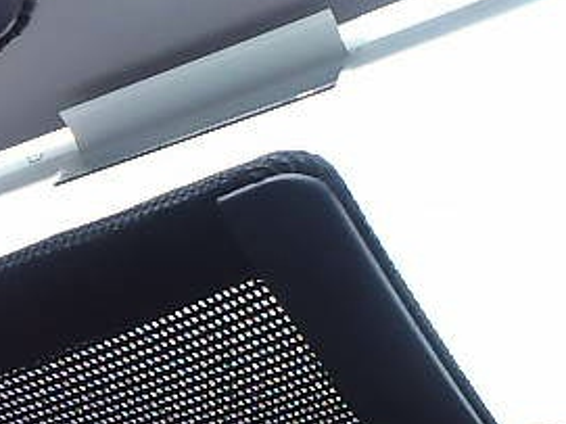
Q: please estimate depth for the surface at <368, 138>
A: The distance from the camera to the surface at <368, 138> is 873 millimetres.
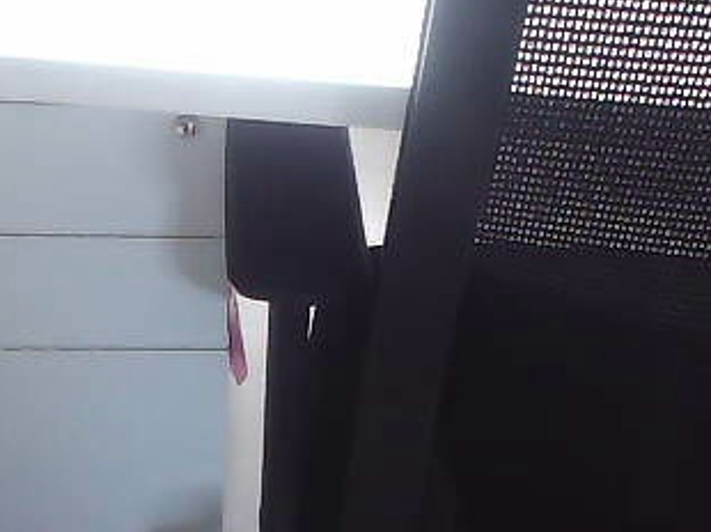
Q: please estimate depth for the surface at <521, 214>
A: The distance from the camera to the surface at <521, 214> is 446 millimetres.
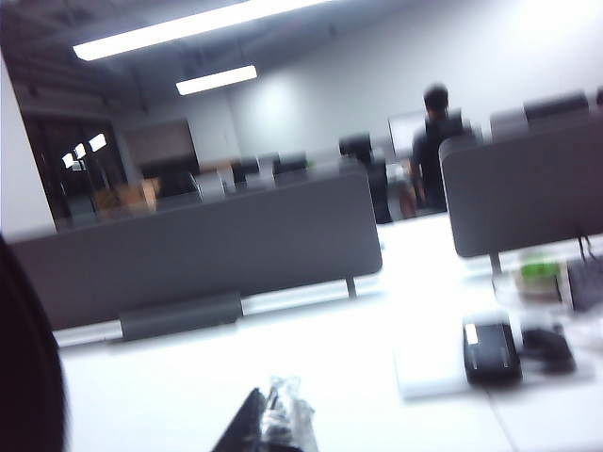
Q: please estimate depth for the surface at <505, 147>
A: The distance from the camera to the surface at <505, 147> is 1108 millimetres.
